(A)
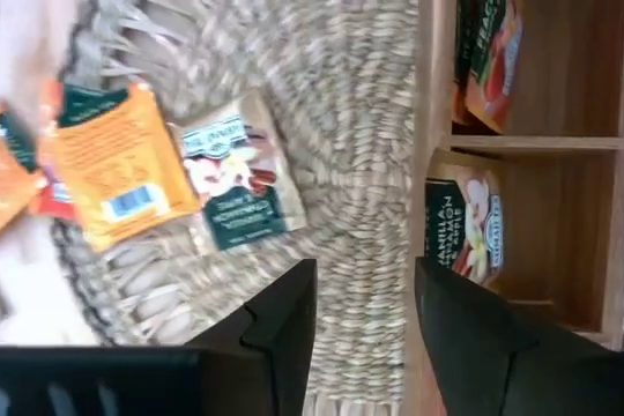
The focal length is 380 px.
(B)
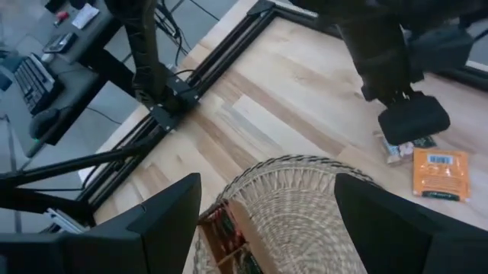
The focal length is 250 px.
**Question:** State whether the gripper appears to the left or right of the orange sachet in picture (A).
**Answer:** right

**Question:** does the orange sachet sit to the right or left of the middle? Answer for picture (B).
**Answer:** right

